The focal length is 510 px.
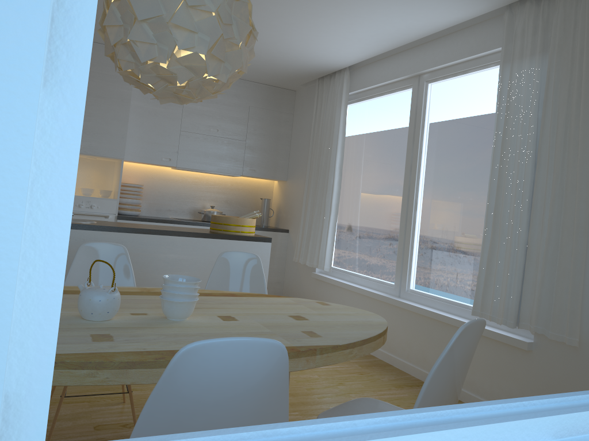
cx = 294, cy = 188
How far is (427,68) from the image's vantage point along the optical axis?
166 inches

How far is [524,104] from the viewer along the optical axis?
10.5 feet

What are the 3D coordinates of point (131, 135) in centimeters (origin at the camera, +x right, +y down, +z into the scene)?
(-178, -58, 557)

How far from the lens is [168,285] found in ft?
6.31

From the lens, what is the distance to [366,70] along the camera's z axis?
5043mm

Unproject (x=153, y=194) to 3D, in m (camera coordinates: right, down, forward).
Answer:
(-1.68, 0.08, 6.06)

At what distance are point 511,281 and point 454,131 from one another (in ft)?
4.43

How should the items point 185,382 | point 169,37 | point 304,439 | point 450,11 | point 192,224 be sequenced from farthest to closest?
point 192,224 → point 450,11 → point 169,37 → point 185,382 → point 304,439

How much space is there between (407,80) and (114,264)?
296 centimetres

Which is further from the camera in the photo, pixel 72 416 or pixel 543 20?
pixel 543 20

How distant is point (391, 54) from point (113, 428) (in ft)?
12.2

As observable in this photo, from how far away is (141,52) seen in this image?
188 cm

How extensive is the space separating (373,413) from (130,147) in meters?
5.43

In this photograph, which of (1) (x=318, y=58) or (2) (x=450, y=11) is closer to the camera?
(2) (x=450, y=11)

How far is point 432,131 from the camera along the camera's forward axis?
4.22 metres

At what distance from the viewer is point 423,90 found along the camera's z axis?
4.32 metres

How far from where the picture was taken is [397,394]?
3.50 m

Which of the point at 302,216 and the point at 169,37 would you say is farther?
the point at 302,216

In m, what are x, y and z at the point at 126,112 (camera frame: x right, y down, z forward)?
(-1.76, -0.80, 5.36)

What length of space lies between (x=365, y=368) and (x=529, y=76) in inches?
96.9

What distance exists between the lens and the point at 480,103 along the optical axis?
378 centimetres

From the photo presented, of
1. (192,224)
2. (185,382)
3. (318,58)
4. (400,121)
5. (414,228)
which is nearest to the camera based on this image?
(185,382)

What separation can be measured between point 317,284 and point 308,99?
7.25ft
